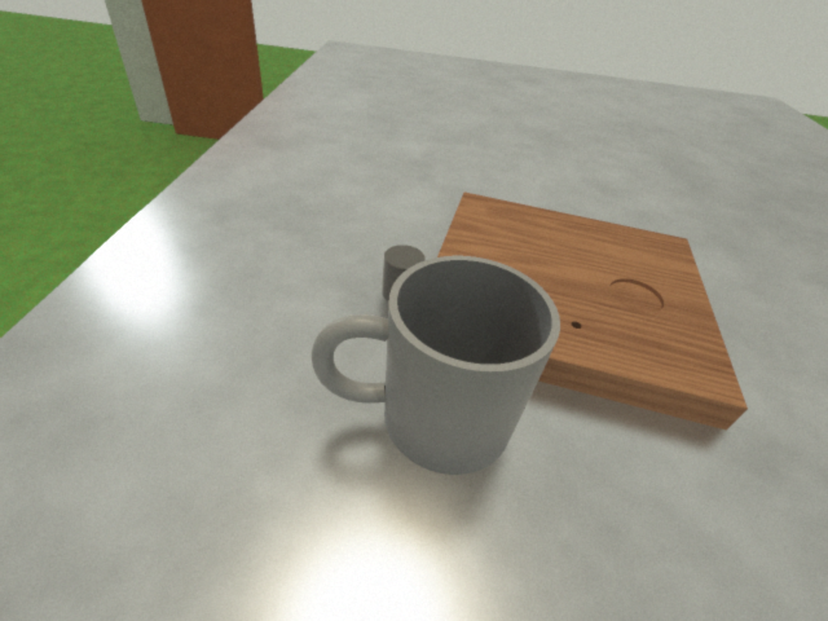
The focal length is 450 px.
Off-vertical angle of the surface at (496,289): 1°
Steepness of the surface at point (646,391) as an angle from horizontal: 90°
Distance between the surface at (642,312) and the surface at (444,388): 178 mm
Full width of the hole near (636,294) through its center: 35 mm
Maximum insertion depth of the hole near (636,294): 3 mm
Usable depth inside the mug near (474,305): 75 mm
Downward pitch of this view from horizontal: 42°
